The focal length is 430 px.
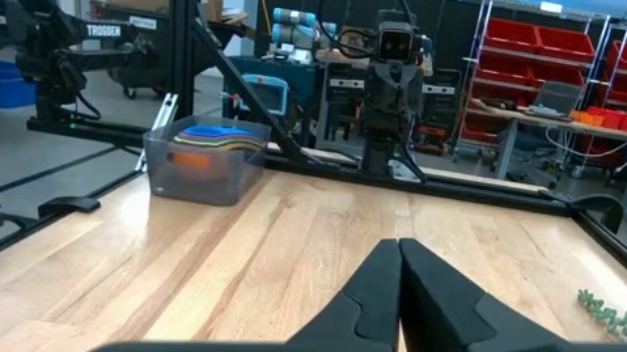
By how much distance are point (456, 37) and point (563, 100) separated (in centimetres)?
119.7

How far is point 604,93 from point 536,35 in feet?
2.89

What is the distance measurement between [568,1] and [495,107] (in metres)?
1.95

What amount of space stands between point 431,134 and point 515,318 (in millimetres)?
4246

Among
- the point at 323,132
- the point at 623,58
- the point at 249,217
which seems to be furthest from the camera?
the point at 623,58

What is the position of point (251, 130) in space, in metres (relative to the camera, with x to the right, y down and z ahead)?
(-0.102, -0.077, 0.732)

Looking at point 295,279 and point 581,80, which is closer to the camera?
point 295,279

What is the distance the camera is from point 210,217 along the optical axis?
548mm

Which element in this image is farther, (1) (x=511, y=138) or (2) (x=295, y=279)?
(1) (x=511, y=138)

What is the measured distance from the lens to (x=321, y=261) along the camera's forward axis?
1.546ft

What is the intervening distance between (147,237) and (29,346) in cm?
17.7

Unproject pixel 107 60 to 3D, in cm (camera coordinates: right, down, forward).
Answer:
(-37.0, -20.9, 80.5)

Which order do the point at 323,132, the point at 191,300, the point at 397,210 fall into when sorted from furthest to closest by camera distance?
the point at 323,132, the point at 397,210, the point at 191,300

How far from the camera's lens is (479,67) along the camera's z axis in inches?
150.66

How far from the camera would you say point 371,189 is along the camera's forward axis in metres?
0.71

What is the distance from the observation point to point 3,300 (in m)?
0.36

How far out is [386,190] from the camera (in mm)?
716

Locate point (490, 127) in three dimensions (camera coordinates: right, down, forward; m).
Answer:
(1.720, -0.471, 3.964)

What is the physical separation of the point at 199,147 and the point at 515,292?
42.5cm

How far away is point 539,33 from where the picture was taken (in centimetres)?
375.9

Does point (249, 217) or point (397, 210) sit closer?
point (249, 217)

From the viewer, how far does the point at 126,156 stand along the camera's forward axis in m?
0.85

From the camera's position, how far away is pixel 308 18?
8.795ft
